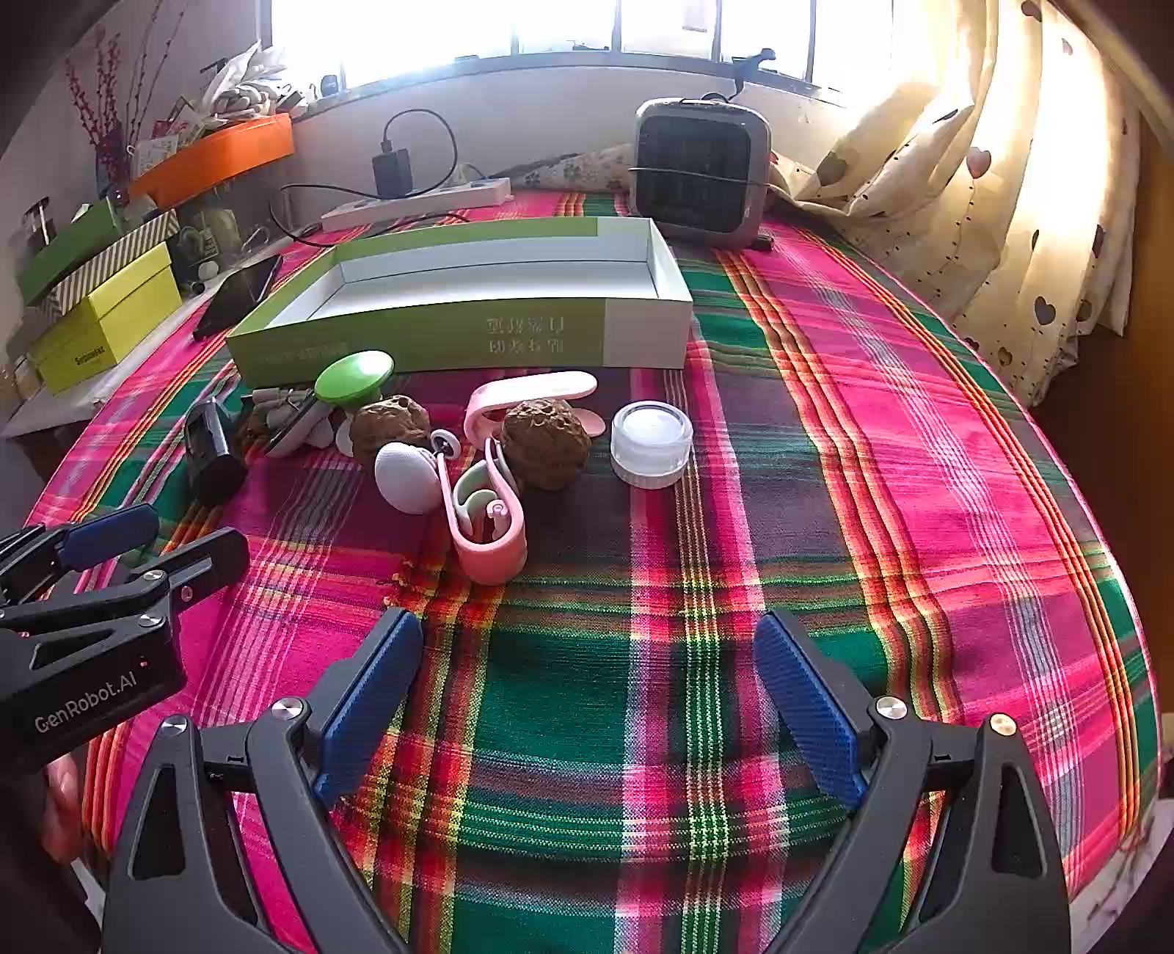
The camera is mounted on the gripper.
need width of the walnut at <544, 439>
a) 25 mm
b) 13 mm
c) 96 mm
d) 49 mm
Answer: a)
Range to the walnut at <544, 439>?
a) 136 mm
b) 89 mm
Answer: a)
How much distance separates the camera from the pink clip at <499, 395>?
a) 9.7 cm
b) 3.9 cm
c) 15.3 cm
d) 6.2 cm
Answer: c)
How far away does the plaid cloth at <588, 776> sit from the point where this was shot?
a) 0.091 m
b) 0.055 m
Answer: a)
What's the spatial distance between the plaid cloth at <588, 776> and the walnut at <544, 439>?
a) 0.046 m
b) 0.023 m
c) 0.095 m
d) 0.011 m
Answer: c)
